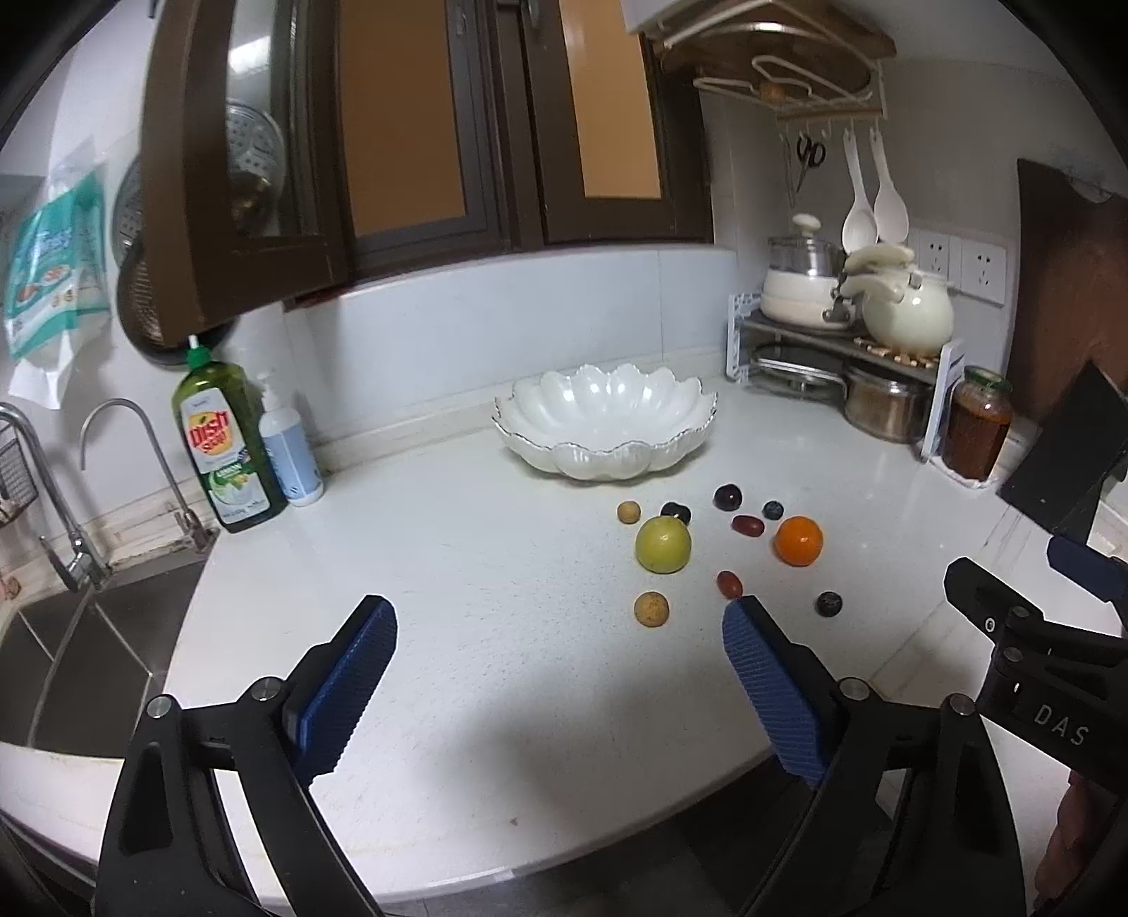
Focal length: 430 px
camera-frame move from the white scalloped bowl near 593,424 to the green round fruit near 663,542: 36 mm to the right, 129 mm down and 275 mm back
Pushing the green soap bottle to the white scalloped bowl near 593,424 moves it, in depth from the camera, farther
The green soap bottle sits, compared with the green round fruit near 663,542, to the left in the photo.
